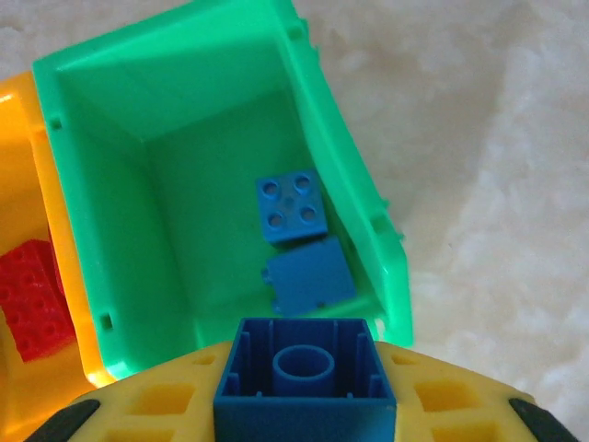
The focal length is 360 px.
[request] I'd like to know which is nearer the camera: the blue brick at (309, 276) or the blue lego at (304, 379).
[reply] Pretty sure it's the blue lego.
